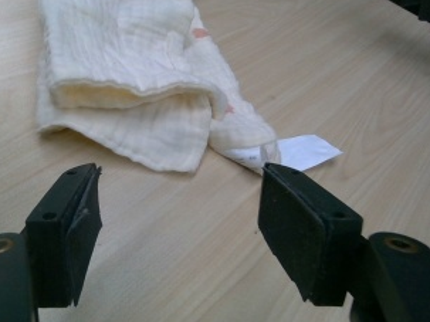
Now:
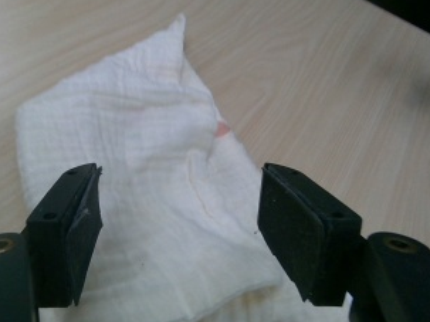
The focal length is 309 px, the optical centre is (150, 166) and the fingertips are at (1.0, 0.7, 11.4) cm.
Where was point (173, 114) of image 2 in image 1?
[159, 0]
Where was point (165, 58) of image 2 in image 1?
out of view
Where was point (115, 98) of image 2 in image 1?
out of view
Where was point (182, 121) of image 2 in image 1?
[165, 5]
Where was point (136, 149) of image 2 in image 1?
[127, 16]
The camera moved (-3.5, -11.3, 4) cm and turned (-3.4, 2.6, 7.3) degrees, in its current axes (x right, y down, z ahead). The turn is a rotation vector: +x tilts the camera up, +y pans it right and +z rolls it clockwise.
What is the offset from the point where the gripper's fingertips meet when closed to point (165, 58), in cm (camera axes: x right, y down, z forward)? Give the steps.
Match in image 1: out of view, so can't triangulate
Depth by eye: about 24.6 cm
Right of the camera = (x - centre x) * depth / focal length = (165 - 150) * 24.6 / 309 = 1.2 cm
Down from the camera = (y - centre y) * depth / focal length = (58 - 166) * 24.6 / 309 = -8.6 cm
From the fingertips = (right, down, depth) - fingertips = (1.2, -8.6, 24.6) - (1.0, 0.7, 11.4) = (0.2, -9.3, 13.2) cm
If I closed now, would that point be between the fingertips? no
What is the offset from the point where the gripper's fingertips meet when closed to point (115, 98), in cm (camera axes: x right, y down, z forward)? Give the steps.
Match in image 1: out of view, so can't triangulate
Depth by eye: about 20.7 cm
Right of the camera = (x - centre x) * depth / focal length = (115 - 150) * 20.7 / 309 = -2.3 cm
Down from the camera = (y - centre y) * depth / focal length = (98 - 166) * 20.7 / 309 = -4.6 cm
From the fingertips = (right, down, depth) - fingertips = (-2.3, -4.6, 20.7) - (1.0, 0.7, 11.4) = (-3.3, -5.3, 9.3) cm
If I closed now, would that point be between the fingertips? no
